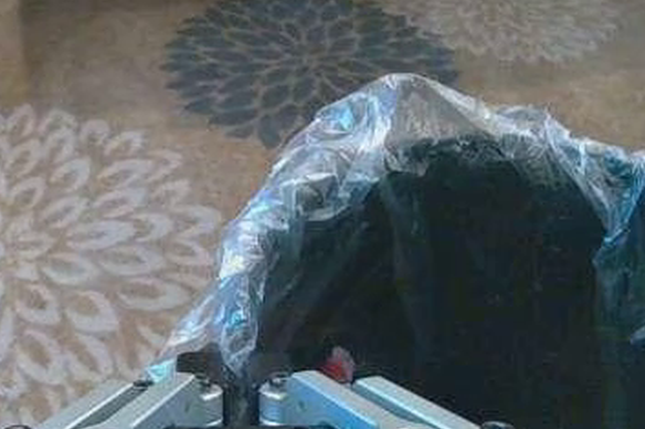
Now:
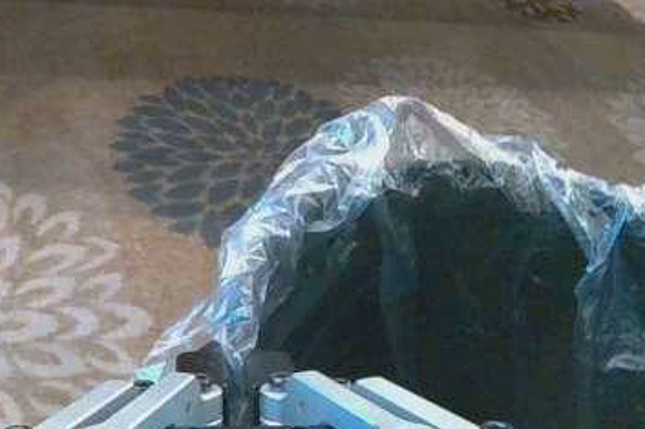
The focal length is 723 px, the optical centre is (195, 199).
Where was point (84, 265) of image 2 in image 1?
[153, 176]
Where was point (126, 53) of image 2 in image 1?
out of view
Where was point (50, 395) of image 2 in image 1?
[137, 290]
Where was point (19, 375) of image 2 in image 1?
[106, 276]
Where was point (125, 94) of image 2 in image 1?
[169, 19]
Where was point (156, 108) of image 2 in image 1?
[200, 29]
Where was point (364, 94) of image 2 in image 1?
out of view
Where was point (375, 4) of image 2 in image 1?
out of view
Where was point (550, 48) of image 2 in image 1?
out of view
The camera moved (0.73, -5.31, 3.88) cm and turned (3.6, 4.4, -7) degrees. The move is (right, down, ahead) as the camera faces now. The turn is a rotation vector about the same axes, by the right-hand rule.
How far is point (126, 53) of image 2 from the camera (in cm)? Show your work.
Same point in image 1: out of view, so can't triangulate
Estimated depth ≈ 105.2 cm
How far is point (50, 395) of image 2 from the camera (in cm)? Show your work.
Same point in image 1: (137, 290)
Lens distortion: small
With the camera's turn undone = (137, 290) rotated by (-3.6, -4.4, 7) degrees = (66, 326)
Parallax in y = 326 - 395 = -69 px
Pixels from centre = 326 - 199 = 127 px
Depth = (focal length × move down - pixels from centre × move ahead) / parallax = (723 × (-5.31) - 127 × 3.88) / (-69) = (-3839.13 - 492.76) / (-69) = -4331.89 / (-69) = 62.8 cm
